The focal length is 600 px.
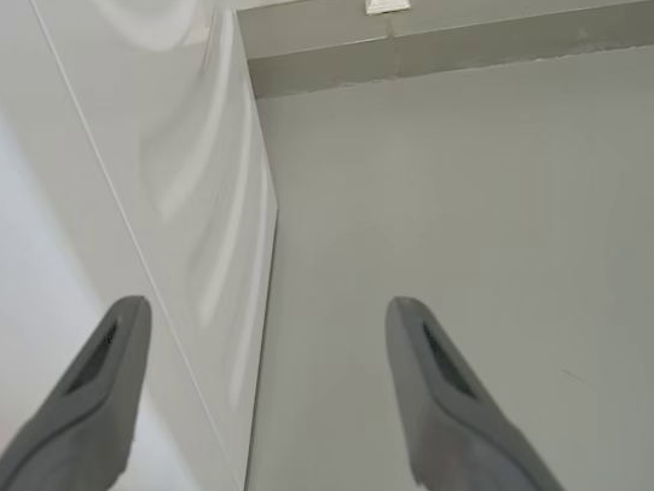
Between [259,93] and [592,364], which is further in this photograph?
[259,93]

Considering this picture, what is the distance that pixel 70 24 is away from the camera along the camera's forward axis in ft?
0.84

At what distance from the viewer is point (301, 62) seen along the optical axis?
1048 mm

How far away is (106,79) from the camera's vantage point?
291 millimetres

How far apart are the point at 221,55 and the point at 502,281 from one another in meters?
0.37

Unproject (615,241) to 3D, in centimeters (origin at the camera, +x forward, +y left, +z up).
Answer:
(68.1, -30.6, 0.4)

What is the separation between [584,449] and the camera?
49.7cm

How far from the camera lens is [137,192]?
1.041ft

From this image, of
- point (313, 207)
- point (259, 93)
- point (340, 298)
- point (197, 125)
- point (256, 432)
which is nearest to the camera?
point (197, 125)

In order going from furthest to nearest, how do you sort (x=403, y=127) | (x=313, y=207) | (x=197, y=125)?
1. (x=403, y=127)
2. (x=313, y=207)
3. (x=197, y=125)

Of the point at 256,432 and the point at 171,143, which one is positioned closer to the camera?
the point at 171,143

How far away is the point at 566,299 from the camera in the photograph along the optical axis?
62.5cm

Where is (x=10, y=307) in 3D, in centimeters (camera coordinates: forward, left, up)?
(26.2, 14.9, -2.9)

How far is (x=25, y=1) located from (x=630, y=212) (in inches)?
26.39

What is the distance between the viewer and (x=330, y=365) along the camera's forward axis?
591mm

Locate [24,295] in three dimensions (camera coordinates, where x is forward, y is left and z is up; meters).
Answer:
(0.256, 0.139, -0.023)

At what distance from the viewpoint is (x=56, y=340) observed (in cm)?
27.7

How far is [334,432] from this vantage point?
1.749 feet

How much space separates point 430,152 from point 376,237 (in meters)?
0.20

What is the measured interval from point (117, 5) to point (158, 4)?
7.4 cm

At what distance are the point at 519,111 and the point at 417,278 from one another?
37.9 cm

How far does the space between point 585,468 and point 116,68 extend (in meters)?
0.45

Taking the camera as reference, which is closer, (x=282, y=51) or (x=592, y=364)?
(x=592, y=364)
